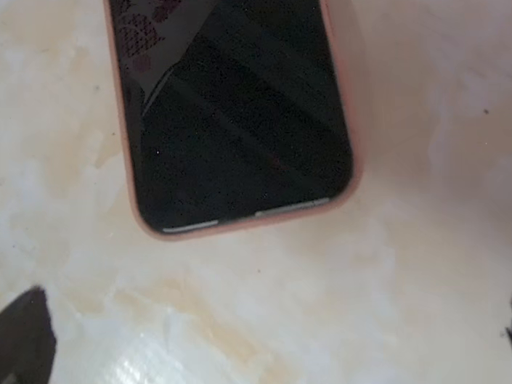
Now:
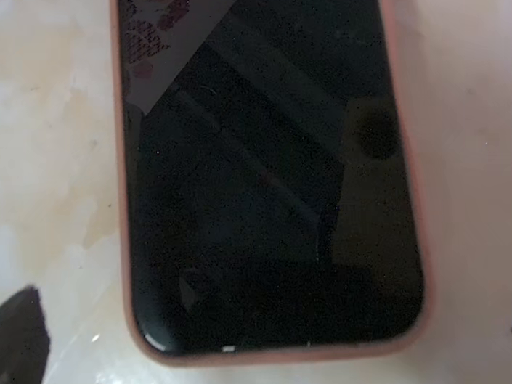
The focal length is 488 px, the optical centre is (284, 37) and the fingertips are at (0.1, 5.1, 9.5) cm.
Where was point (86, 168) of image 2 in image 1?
[92, 108]
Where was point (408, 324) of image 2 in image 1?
[343, 186]
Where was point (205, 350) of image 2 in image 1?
[195, 225]
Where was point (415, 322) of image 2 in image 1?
[348, 184]
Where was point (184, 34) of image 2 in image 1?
[178, 25]
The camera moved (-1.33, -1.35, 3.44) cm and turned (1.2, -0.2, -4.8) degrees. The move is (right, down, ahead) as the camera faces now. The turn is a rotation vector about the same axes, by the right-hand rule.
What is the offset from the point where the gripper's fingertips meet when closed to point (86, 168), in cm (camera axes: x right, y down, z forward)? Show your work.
Match in image 1: (92, 108)
Lens distortion: small
Corrected for the turn = (92, 108) rotated by (-1.2, 0.2, 4.8) degrees = (88, 102)
Parallax in y = 102 - 168 = -66 px
Pixels from centre = 102 - 37 = 65 px
Depth = (focal length * move down - pixels from centre * move ahead) / parallax = (488 * (-1.35) - 65 * 3.44) / (-66) = (-658.8 - 223.6) / (-66) = -882.4 / (-66) = 13.4 cm
Right of the camera ≈ -5.4 cm
Down from the camera ≈ 3.4 cm
From the fingertips = (right, down, depth) - fingertips = (-5.4, 3.4, 13.4) - (0.1, 5.1, 9.5) = (-5.5, -1.7, 3.9) cm
Would the fingertips close on that exact spot? no
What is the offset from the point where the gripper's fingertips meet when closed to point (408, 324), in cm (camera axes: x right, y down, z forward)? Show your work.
Match in image 1: (343, 186)
Lens distortion: small
Corrected for the turn = (343, 186) rotated by (-1.2, 0.2, 4.8) degrees = (332, 202)
Parallax in y = 202 - 324 = -122 px
Pixels from centre = 202 - 37 = 165 px
Depth = (focal length * move down - pixels from centre * move ahead) / parallax = (488 * (-1.35) - 165 * 3.44) / (-122) = (-658.8 - 567.6) / (-122) = -1226.4 / (-122) = 10.1 cm
Right of the camera ≈ 2.6 cm
Down from the camera ≈ 5.5 cm
From the fingertips = (right, down, depth) - fingertips = (2.6, 5.5, 10.1) - (0.1, 5.1, 9.5) = (2.5, 0.4, 0.6) cm
Would the fingertips close on that exact spot? maybe
